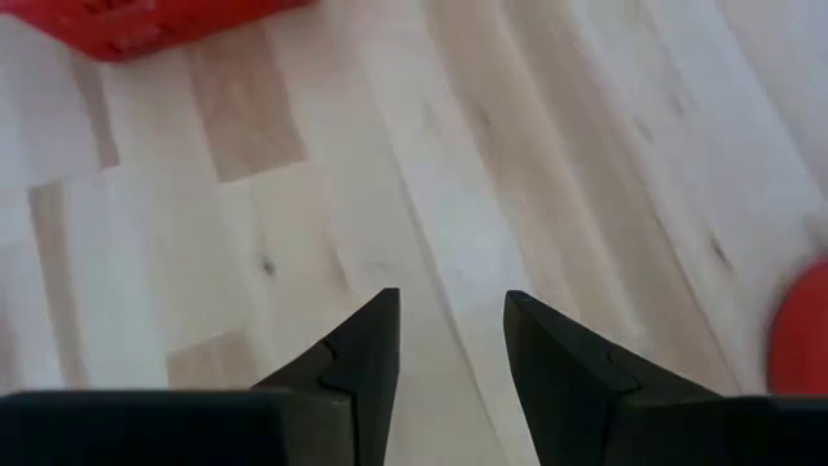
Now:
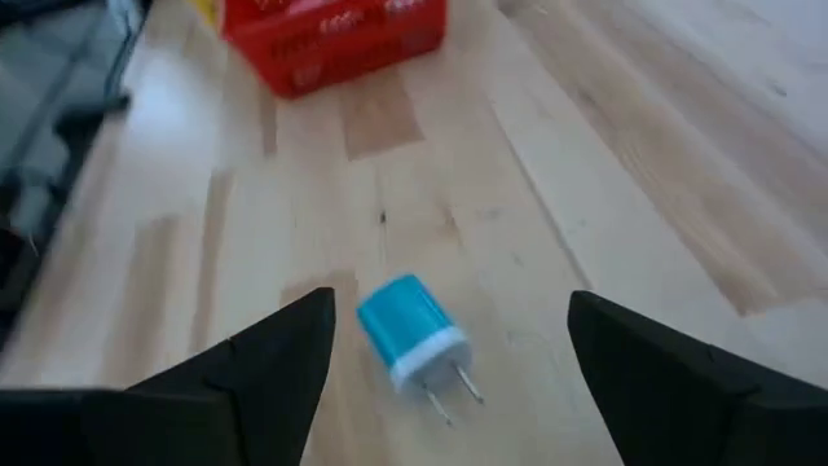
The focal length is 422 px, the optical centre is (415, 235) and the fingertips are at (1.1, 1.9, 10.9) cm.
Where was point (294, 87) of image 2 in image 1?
[119, 49]
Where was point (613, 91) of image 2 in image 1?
[506, 103]
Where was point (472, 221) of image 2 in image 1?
[363, 275]
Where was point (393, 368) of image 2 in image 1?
out of view
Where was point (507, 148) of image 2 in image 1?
[397, 177]
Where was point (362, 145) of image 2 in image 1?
[233, 157]
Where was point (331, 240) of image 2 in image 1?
[213, 293]
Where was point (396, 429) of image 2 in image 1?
out of view
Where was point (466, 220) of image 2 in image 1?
[356, 274]
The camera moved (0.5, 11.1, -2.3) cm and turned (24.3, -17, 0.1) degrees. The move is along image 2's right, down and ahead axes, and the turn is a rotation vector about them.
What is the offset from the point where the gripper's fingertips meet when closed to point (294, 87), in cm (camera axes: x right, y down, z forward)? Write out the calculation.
In image 1: (119, 49)
Lens distortion: small
Without the rotation = (119, 49) rotated by (-24.3, 17, -0.1) degrees = (293, 251)
Shift in y = 251 − 87 = 164 px
Pixels from centre = 251 − 235 = 16 px
Depth = (focal length × move down − pixels from centre × move ahead) ÷ shift = (422 × 11.1 − 16 × (-2.3)) ÷ 164 = (4684.2 − (-36.8)) ÷ 164 = 4721 ÷ 164 = 28.8 cm
Right of the camera = (x − centre x) × depth ÷ focal length = (294 − 415) × 28.8 ÷ 422 = -8.3 cm
Down from the camera = (y − centre y) × depth ÷ focal length = (87 − 235) × 28.8 ÷ 422 = -10.1 cm
From the fingertips = (right, down, depth) − fingertips = (-8.3, -10.1, 28.8) − (1.1, 1.9, 10.9) = (-9.4, -12.0, 17.9) cm
Would closing now pinch that exact spot? no
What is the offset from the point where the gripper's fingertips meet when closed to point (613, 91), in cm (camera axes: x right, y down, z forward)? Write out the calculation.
In image 1: (506, 103)
Lens distortion: small
Without the rotation = (506, 103) rotated by (-24.3, 17, -0.1) degrees = (645, 283)
Shift in y = 283 − 91 = 192 px
Pixels from centre = 283 − 235 = 48 px
Depth = (focal length × move down − pixels from centre × move ahead) ÷ shift = (422 × 11.1 − 48 × (-2.3)) ÷ 192 = (4684.2 − (-110.4)) ÷ 192 = 4794.6 ÷ 192 = 25.0 cm
Right of the camera ≈ 11.8 cm
Down from the camera ≈ -8.6 cm
From the fingertips = (right, down, depth) − fingertips = (11.8, -8.6, 25.0) − (1.1, 1.9, 10.9) = (10.7, -10.5, 14.1) cm
Would closing now pinch that exact spot? no
